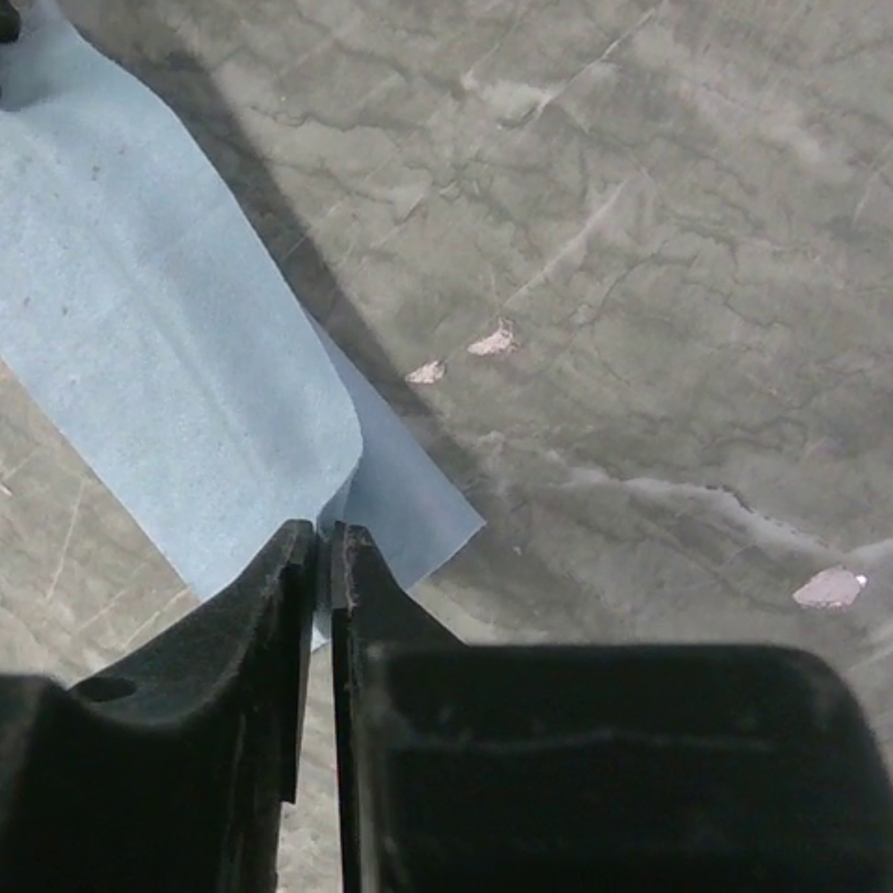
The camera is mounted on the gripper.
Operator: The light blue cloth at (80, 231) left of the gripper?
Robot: Yes.
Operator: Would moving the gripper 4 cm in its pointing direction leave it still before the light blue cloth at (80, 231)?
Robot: Yes.
